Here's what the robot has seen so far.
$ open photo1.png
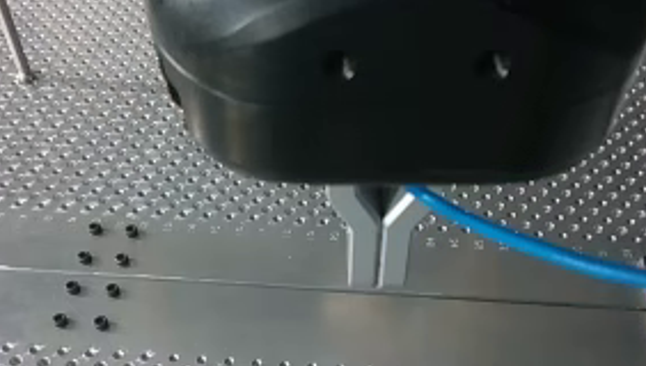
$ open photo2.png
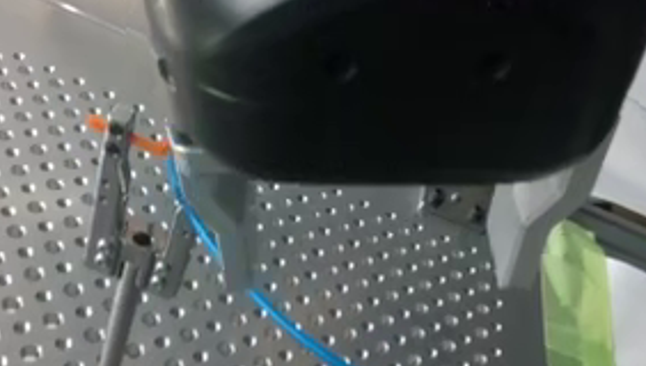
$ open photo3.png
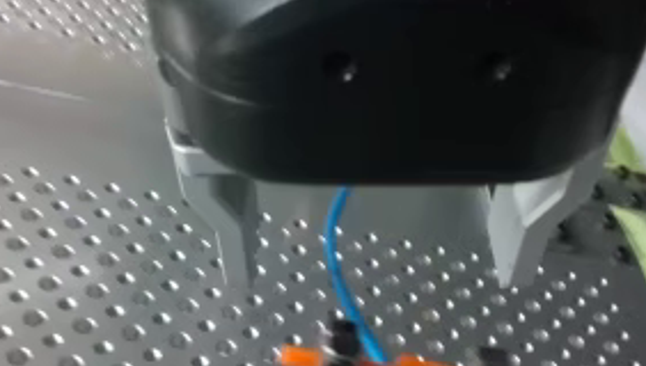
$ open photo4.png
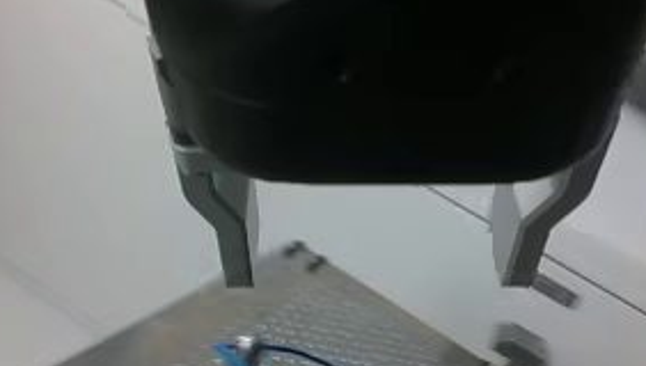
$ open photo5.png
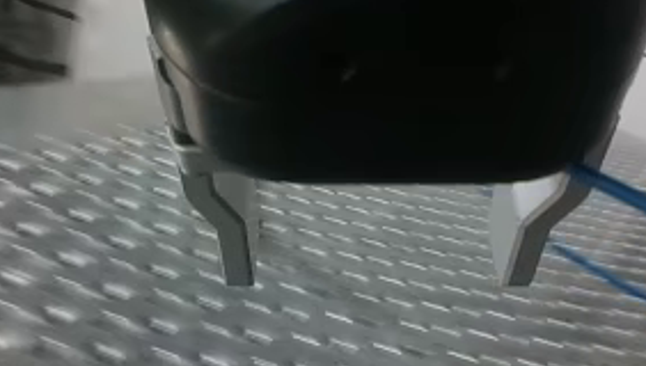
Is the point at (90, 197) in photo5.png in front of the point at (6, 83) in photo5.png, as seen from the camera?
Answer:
Yes
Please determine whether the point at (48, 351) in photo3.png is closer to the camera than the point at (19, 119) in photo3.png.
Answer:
Yes
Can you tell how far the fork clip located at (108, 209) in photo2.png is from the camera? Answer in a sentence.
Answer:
Relative to the camera, the fork clip located at (108, 209) in photo2.png sits at a depth of 21.1 cm.
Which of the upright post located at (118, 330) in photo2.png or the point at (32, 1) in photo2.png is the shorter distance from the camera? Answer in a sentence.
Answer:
Between the upright post located at (118, 330) in photo2.png and the point at (32, 1) in photo2.png, the one more in the foreground is the upright post located at (118, 330) in photo2.png.
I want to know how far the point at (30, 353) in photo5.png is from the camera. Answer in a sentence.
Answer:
The distance from the camera to the point at (30, 353) in photo5.png comes out to 17.5 cm.
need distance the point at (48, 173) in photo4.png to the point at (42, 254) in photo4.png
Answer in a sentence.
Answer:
The estimated distance from the point at (42, 254) in photo4.png to the point at (48, 173) in photo4.png is 19.6 cm.
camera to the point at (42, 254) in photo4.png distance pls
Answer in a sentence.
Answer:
The depth of the point at (42, 254) in photo4.png is 156.6 cm.
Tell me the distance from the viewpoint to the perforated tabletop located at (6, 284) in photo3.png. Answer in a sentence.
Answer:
The z-distance from the camera to the perforated tabletop located at (6, 284) in photo3.png is 29.9 cm.
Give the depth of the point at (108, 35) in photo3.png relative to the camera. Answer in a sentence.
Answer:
The camera depth at the point at (108, 35) in photo3.png is 47.1 cm.
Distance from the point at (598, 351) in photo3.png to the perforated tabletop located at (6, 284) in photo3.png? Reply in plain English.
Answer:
Straight-line distance, the perforated tabletop located at (6, 284) in photo3.png to the point at (598, 351) in photo3.png: 28.9 cm.
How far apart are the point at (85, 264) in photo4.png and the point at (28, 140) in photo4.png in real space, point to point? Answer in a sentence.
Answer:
The Euclidean distance from the point at (85, 264) in photo4.png to the point at (28, 140) in photo4.png measures 29.1 cm.
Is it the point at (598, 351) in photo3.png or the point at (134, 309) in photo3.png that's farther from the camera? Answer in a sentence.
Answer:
Of the point at (598, 351) in photo3.png and the point at (134, 309) in photo3.png, the camera is farther from the point at (598, 351) in photo3.png.
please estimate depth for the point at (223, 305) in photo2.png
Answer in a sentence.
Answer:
Relative to the camera, the point at (223, 305) in photo2.png sits at a depth of 36.4 cm.
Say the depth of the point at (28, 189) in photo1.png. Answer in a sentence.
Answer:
The camera is separated from the point at (28, 189) in photo1.png by 60.9 cm.
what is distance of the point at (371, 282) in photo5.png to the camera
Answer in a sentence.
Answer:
The point at (371, 282) in photo5.png appears at a camera distance of 25.8 cm.
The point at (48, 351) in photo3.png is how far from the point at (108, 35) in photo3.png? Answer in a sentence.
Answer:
Going straight from the point at (108, 35) in photo3.png to the point at (48, 351) in photo3.png covers 25.5 cm.
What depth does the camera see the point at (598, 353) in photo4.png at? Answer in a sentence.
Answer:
The range from the camera to the point at (598, 353) in photo4.png is 112.5 cm.
